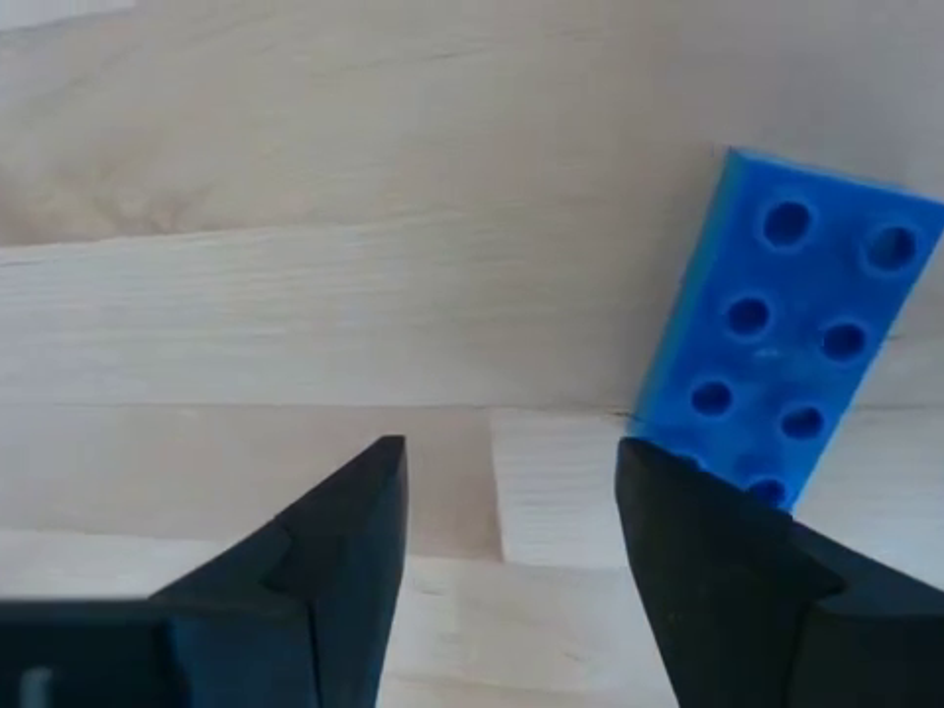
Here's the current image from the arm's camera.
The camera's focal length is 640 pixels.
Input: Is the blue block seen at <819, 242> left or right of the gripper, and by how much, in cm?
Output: Roughly 4.6 cm right.
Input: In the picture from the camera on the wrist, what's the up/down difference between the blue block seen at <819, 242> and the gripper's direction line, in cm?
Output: 3.7 cm up.
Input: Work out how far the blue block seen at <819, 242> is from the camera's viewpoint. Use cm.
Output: Maybe 9.9 cm.
